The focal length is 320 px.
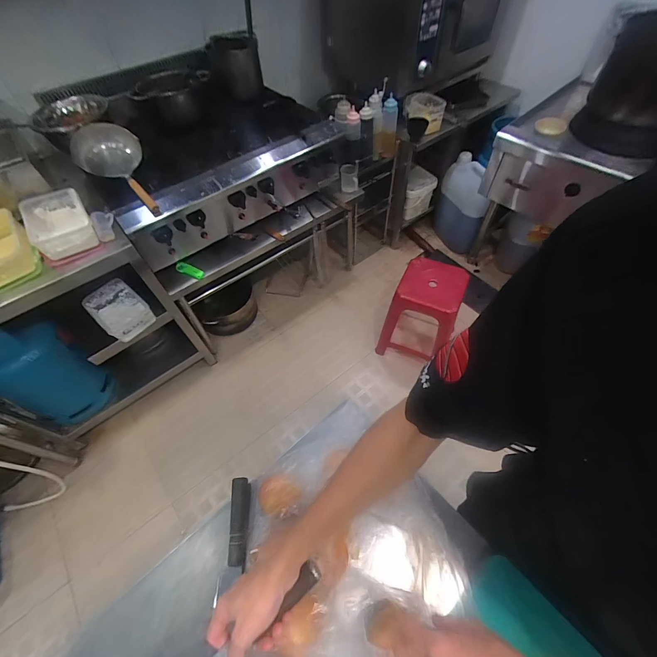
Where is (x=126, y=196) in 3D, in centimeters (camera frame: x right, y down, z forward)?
(-73.7, -48.2, 117.2)

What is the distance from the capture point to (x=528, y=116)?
1359mm

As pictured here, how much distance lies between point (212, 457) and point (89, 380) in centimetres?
59.3

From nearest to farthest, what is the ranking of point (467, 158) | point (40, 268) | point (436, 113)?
1. point (40, 268)
2. point (436, 113)
3. point (467, 158)

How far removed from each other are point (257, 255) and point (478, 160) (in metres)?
1.32

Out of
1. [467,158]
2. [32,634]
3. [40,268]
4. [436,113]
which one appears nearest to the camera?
[40,268]

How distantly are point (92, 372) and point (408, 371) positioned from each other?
1.36 meters

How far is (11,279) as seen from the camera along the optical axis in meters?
0.92

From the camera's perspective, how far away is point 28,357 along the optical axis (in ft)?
3.63

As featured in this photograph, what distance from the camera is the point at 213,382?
1576mm

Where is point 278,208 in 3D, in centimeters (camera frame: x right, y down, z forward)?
(-20.9, -49.6, 133.1)

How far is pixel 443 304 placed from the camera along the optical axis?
1.26m

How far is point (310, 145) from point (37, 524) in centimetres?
181.9

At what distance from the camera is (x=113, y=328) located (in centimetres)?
118.2

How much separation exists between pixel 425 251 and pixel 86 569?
213.9 cm

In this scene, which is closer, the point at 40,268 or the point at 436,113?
the point at 40,268

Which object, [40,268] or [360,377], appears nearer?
[40,268]

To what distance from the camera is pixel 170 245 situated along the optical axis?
3.717 ft

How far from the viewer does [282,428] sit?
143.0cm

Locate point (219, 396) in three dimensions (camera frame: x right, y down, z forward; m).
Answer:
(-0.522, 0.326, 1.545)

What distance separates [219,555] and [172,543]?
0.85 meters

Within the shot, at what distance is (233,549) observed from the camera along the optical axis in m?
0.53
